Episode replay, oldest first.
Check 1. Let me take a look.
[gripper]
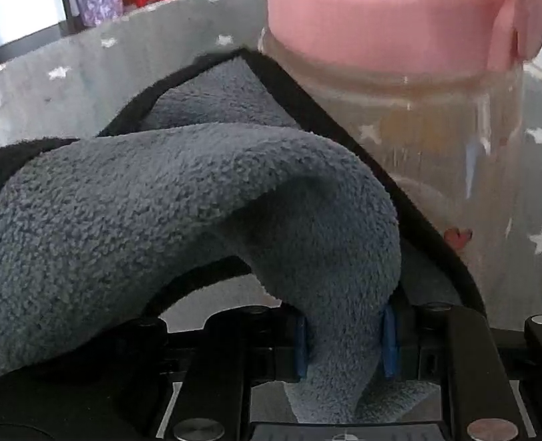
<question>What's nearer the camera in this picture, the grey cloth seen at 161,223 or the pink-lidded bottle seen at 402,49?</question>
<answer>grey cloth</answer>
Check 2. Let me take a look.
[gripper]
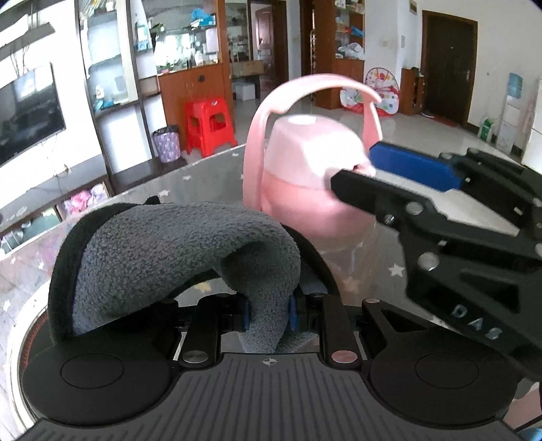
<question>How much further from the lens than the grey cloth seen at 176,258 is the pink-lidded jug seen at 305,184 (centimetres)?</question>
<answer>7.6</answer>
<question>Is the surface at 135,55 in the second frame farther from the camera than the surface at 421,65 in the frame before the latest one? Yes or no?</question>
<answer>yes</answer>
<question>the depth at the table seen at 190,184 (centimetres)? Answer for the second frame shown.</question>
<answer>50.8</answer>
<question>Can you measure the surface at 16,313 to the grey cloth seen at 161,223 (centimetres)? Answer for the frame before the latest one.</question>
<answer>2.8</answer>
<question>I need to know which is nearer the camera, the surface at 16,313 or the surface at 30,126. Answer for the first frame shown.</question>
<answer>surface at 16,313</answer>
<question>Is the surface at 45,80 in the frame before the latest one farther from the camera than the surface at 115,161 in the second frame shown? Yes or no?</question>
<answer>no</answer>
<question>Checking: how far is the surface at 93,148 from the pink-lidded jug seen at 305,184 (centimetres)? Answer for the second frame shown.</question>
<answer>236.6</answer>
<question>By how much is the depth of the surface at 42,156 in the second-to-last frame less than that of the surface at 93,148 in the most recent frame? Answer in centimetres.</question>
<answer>170.6</answer>
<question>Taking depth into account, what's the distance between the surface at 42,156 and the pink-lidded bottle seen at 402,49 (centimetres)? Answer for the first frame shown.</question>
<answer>10.2</answer>
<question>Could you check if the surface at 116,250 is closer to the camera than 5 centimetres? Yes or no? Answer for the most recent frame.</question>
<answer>no</answer>
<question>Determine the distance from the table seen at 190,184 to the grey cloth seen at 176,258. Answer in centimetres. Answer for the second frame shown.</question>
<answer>46.5</answer>
